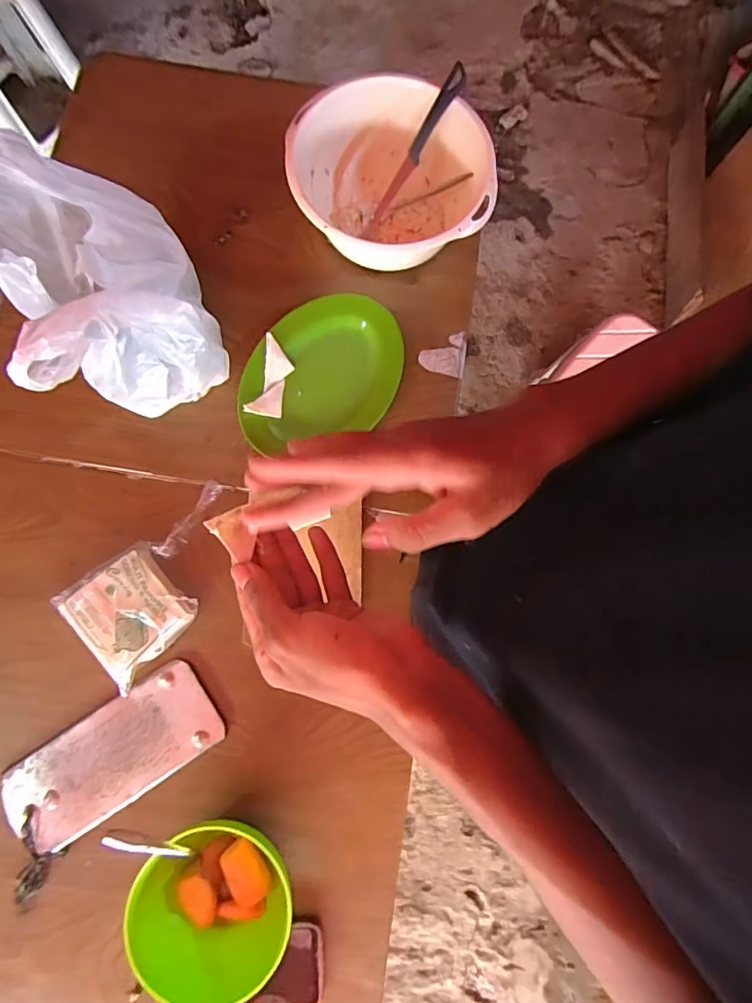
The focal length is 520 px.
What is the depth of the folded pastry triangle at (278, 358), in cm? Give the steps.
Edges: (268, 331), (266, 390)
Actual size ≈ 7.5 cm
Size in pixels = √((268 − 266)² + (390 − 331)²) = 59 px
Depth = focal length × actual size / size in pixels = 520 × 7.5 / 59 = 66.1 cm
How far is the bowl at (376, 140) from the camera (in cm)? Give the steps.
Edges: (285, 172), (497, 172)
Actual size ≈ 26.8 cm
Size in pixels = 497 − 285 = 212 px
Depth = focal length × actual size / size in pixels = 520 × 26.8 / 212 = 65.7 cm
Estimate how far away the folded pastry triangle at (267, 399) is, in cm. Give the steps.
Edges: (243, 405), (282, 405)
Actual size ≈ 4.9 cm
Size in pixels = 282 − 243 = 39 px
Depth = focal length × actual size / size in pixels = 520 × 4.9 / 39 = 65.3 cm
